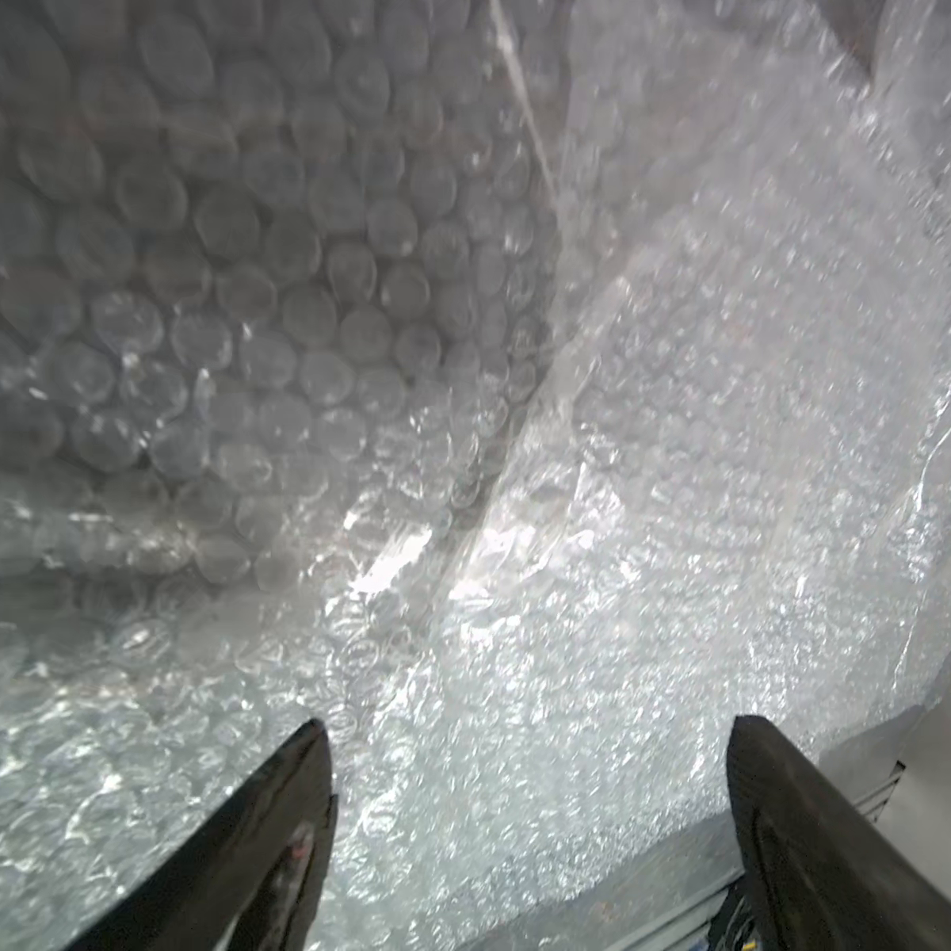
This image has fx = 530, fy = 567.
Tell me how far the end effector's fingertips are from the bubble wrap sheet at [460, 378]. 2.9 in.
